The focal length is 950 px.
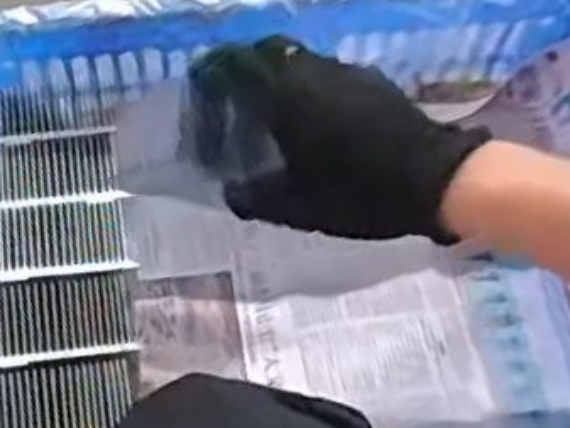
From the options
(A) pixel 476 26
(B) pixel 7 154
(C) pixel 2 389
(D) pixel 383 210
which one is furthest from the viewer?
(A) pixel 476 26

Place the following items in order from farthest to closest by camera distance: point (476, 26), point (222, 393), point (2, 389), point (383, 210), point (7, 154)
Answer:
point (476, 26) → point (7, 154) → point (2, 389) → point (383, 210) → point (222, 393)

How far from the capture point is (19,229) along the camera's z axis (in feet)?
2.126

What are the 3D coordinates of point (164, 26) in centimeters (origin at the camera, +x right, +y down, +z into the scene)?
(-8.7, -13.6, 67.6)

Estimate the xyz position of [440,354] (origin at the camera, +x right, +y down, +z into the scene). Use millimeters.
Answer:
(107, 99, 705)

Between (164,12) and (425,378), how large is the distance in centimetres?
31.9

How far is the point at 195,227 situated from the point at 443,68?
0.766 ft

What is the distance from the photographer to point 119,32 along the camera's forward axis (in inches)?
26.60

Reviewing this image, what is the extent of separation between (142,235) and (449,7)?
0.928 feet

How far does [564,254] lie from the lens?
44.6 centimetres

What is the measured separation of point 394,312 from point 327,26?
215mm

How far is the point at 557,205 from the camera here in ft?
1.439

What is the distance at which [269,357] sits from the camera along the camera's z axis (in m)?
0.707

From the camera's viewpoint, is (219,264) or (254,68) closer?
(254,68)

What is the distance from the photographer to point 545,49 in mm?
767

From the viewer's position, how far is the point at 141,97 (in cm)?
72.8

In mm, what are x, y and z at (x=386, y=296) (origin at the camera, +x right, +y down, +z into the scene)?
(72, 61, 727)

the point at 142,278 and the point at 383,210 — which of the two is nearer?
the point at 383,210

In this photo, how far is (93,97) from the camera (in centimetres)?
71.5

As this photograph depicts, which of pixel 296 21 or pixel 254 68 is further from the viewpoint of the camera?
pixel 296 21

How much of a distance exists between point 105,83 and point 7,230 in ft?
0.478

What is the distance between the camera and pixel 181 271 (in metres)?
0.727

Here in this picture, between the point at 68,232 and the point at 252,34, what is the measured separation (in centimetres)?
19.5
